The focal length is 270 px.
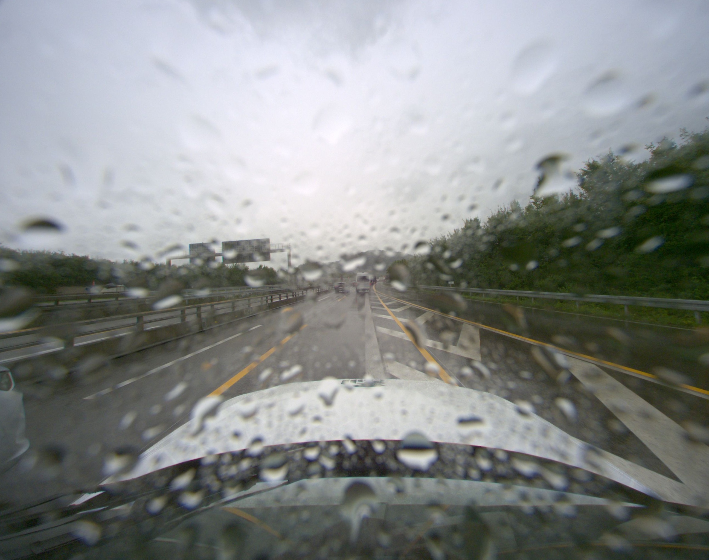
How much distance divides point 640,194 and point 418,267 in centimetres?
4032

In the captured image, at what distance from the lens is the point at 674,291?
11.3m

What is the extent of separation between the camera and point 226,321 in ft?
33.8

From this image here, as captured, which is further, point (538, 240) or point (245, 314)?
point (538, 240)

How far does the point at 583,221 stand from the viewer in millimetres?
15119

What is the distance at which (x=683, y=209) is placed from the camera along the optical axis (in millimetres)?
11178

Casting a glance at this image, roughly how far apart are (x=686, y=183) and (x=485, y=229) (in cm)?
1438

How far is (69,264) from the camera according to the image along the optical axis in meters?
35.2

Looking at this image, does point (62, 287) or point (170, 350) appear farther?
point (62, 287)

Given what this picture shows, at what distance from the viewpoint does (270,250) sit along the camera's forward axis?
161 ft

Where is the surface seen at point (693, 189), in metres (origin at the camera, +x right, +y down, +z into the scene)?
(13.22, -3.48, 10.50)

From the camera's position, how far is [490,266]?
24.9m

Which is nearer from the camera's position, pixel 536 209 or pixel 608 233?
pixel 608 233

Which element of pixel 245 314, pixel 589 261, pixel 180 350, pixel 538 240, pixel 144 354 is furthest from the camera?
pixel 538 240

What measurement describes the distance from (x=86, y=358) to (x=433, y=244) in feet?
129

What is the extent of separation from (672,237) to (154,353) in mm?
19275

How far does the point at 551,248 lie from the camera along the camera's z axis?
17.9m

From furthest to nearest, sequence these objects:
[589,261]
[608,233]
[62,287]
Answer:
[62,287], [589,261], [608,233]

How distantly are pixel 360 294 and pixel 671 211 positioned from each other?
26131mm

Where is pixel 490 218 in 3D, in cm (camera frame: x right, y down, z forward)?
(1148, -522, 2325)

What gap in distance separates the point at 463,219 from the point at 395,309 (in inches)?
823

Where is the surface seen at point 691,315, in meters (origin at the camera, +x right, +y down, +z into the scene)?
(12.58, 1.38, 10.06)

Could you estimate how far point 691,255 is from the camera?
1285 cm
